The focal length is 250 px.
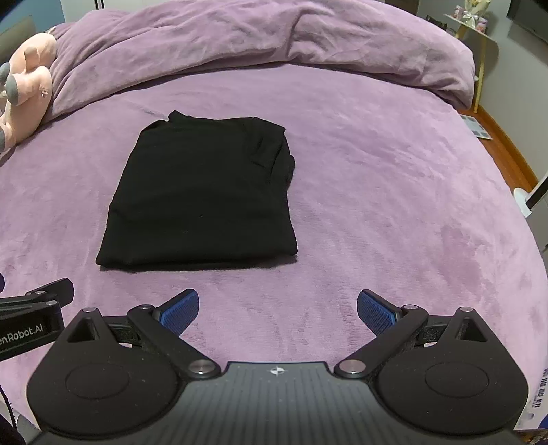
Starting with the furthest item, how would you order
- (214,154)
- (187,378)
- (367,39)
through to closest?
(367,39) > (214,154) > (187,378)

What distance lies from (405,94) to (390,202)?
1.216 ft

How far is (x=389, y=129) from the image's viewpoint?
403mm

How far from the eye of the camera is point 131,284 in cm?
25.4

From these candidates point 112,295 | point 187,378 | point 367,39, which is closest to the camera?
point 187,378

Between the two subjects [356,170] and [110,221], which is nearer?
[110,221]

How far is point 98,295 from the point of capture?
24.5cm

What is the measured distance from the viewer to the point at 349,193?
1.059ft

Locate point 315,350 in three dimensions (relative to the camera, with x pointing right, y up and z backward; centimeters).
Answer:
(3.4, -10.8, -22.1)

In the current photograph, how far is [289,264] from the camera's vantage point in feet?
0.883

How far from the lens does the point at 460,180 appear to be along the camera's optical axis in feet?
1.112

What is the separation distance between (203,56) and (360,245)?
58.0 cm

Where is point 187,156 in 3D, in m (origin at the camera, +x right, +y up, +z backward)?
(-0.126, 0.108, -0.329)

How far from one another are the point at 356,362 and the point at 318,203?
0.266 metres

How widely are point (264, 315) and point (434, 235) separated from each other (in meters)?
0.227

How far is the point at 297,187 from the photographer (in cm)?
32.7

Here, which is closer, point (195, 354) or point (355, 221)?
point (195, 354)

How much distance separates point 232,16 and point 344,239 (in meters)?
0.633

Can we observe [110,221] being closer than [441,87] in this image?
Yes

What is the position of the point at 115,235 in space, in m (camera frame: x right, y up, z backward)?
(-0.197, -0.001, -0.264)

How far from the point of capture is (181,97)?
0.477m

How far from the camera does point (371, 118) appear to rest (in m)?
0.421

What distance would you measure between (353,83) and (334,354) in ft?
1.822
